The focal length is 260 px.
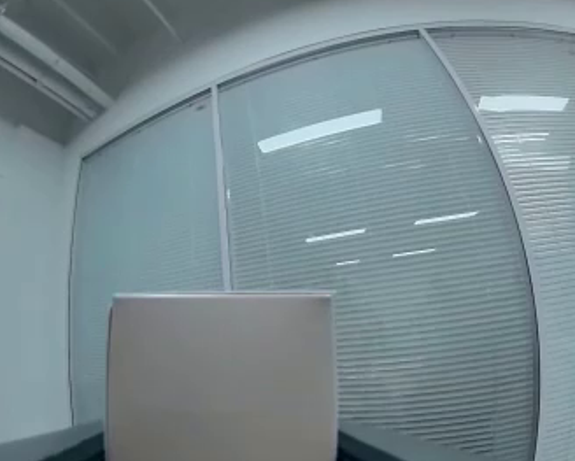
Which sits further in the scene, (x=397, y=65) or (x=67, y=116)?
(x=67, y=116)

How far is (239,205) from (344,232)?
1.433 ft

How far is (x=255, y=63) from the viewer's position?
4.340 feet

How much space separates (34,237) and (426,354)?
2141 mm

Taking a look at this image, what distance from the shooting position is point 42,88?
1238 millimetres

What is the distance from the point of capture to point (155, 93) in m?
1.501

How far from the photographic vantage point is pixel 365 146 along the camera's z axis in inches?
41.88

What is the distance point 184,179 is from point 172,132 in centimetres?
34.5

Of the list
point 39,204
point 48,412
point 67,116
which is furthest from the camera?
point 67,116

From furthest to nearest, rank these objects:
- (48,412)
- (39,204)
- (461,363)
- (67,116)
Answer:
(67,116) > (39,204) > (48,412) > (461,363)

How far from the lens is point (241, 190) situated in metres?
1.129

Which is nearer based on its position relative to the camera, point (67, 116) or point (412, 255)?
point (412, 255)

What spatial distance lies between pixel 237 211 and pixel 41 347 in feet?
4.726

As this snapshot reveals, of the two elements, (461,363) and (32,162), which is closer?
(461,363)

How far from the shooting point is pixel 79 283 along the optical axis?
1212 mm

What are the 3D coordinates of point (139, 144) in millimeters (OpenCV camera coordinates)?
(-838, -542, 1400)

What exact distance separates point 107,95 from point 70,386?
6.495 ft

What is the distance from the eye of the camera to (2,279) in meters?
0.937

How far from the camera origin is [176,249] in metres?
1.121

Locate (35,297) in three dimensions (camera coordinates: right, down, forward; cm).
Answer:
(-150.4, 34.7, 110.7)

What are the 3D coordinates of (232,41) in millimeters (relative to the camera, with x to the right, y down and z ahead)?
(-274, -1165, 1478)

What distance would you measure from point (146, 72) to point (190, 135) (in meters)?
0.843

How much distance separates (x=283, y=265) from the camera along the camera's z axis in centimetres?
98.7
